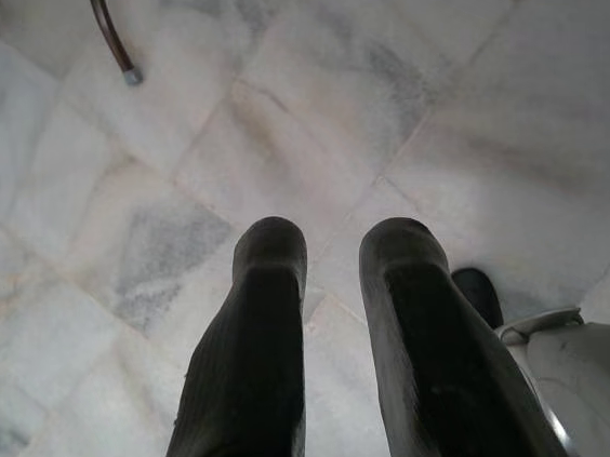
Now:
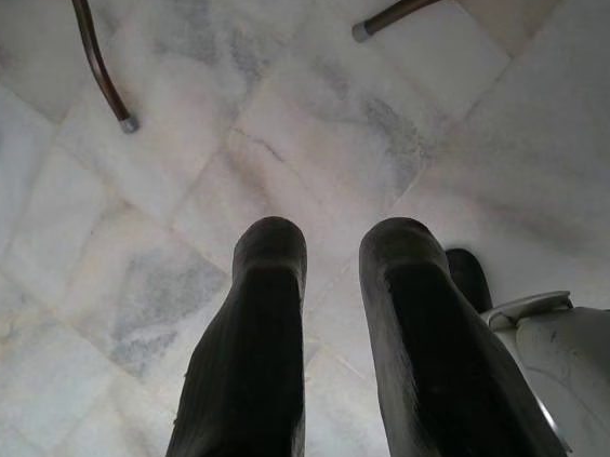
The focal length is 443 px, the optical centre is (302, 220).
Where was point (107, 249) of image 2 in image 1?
[111, 203]
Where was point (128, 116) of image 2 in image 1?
[132, 68]
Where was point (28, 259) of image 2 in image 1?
[31, 216]
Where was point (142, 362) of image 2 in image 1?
[146, 316]
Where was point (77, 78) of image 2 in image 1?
[81, 33]
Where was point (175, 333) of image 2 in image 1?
[179, 287]
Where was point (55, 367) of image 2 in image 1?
[59, 324]
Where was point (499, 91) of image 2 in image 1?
[502, 35]
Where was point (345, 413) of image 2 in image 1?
[350, 361]
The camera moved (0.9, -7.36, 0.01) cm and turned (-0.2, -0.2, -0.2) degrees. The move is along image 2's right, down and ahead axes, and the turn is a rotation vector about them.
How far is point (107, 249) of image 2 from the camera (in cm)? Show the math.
Match in image 1: (111, 203)
Lens distortion: small
With the camera's turn undone = (111, 203) rotated by (0.2, 0.2, 0.2) degrees = (113, 201)
Parallax in y = 201 - 249 = -48 px
Pixels from centre = 201 - 220 = -19 px
Depth = (focal length × move down - pixels from centre × move ahead) / parallax = (443 × (-7.36) - (-19) × 0.01) / (-48) = (-3260.48 - (-0.19)) / (-48) = -3260.29 / (-48) = 67.9 cm
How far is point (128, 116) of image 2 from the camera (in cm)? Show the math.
Match in image 1: (132, 68)
Lens distortion: small
With the camera's turn undone = (132, 68) rotated by (0.2, 0.2, 0.2) degrees = (134, 66)
Parallax in y = 66 - 116 = -50 px
Pixels from centre = 66 - 220 = -154 px
Depth = (focal length × move down - pixels from centre × move ahead) / parallax = (443 × (-7.36) - (-154) × 0.01) / (-50) = (-3260.48 - (-1.54)) / (-50) = -3258.94 / (-50) = 65.2 cm
